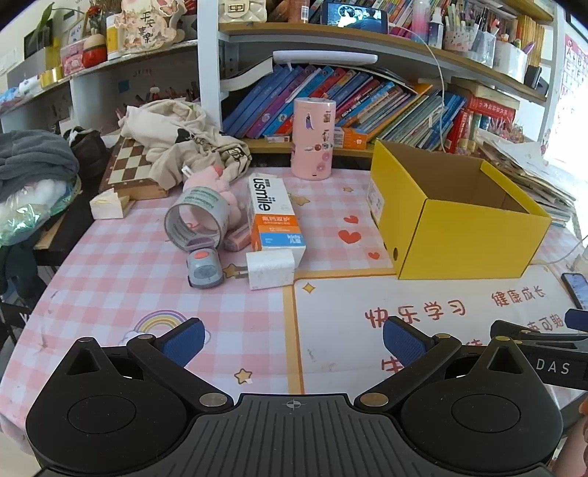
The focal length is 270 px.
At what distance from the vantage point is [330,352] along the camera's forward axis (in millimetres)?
255

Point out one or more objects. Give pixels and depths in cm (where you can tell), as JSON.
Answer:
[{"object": "counter", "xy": [110, 293], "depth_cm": 29.4}, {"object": "usmile carton", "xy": [274, 216], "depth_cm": 34.3}, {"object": "white charger", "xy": [270, 269], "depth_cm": 29.5}, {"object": "red button", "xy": [202, 255], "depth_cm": 29.7}, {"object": "pink canister", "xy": [313, 139], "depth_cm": 49.4}, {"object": "pink plush toy", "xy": [221, 183]}]

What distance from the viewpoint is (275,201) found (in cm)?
36.4

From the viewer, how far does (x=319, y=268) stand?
0.35 metres

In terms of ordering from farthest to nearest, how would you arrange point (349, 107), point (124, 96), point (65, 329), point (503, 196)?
1. point (124, 96)
2. point (349, 107)
3. point (503, 196)
4. point (65, 329)

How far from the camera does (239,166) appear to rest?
1.735 feet

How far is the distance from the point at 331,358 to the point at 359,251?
174 mm

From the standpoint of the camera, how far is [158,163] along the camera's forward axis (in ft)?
1.37

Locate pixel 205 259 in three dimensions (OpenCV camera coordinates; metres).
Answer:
(-0.100, 0.008, 0.296)

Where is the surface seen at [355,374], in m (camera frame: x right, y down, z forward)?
(0.057, 0.114, 0.237)

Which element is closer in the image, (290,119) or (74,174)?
(74,174)

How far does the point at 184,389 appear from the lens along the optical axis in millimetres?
62

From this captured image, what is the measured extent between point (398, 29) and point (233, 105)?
45.3 centimetres

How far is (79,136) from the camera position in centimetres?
42.7

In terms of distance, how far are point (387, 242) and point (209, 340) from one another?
27.2cm

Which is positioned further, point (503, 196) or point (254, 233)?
point (503, 196)

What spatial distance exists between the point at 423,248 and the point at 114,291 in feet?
1.28

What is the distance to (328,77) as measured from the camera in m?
0.55
